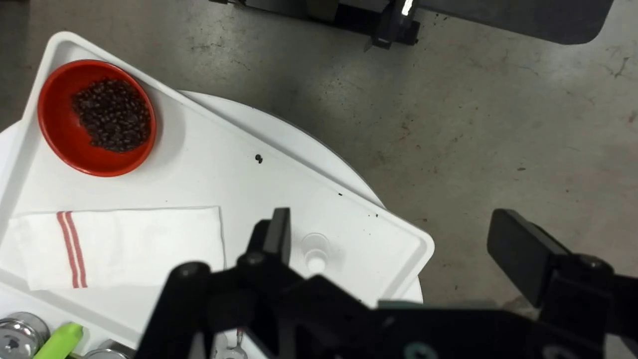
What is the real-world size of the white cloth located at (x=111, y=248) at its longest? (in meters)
0.334 meters.

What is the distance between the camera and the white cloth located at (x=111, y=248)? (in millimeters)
613 millimeters.

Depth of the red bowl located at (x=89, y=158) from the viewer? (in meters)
0.553 meters.

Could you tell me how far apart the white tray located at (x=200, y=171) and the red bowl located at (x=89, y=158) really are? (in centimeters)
16.1 centimeters.

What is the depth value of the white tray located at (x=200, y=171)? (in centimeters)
58.5 centimeters.

